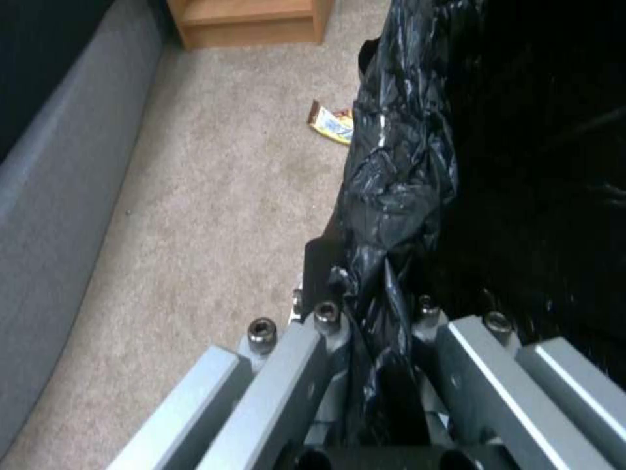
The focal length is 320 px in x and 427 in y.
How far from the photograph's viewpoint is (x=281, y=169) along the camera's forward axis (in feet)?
1.988

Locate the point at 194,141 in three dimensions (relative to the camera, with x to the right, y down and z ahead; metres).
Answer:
(-0.249, -0.158, 0.686)

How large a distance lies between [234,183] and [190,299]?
18.7 cm

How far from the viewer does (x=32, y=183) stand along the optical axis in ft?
1.504

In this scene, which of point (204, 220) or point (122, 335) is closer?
point (122, 335)

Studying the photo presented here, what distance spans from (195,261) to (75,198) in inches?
8.45

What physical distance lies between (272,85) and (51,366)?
570mm

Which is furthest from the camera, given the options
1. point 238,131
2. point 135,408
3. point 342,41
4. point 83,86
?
point 342,41

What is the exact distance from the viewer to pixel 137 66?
723 mm

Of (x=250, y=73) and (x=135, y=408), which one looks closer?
(x=135, y=408)

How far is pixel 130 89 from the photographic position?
689mm

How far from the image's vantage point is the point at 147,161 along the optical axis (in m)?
0.682

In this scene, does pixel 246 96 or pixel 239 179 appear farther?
pixel 246 96

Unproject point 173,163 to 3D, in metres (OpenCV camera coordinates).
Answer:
(-0.285, -0.119, 0.666)

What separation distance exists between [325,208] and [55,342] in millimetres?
457

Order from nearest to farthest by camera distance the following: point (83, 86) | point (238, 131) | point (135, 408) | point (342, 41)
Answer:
point (135, 408) → point (83, 86) → point (238, 131) → point (342, 41)

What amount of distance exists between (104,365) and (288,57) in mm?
614

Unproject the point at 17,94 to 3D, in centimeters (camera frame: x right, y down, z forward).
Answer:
(-42.2, -15.7, 46.0)

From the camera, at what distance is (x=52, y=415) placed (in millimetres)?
462

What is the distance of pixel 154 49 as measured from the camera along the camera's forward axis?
0.805 m

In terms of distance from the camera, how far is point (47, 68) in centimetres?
49.9

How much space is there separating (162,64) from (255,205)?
503mm

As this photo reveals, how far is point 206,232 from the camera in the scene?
567 millimetres
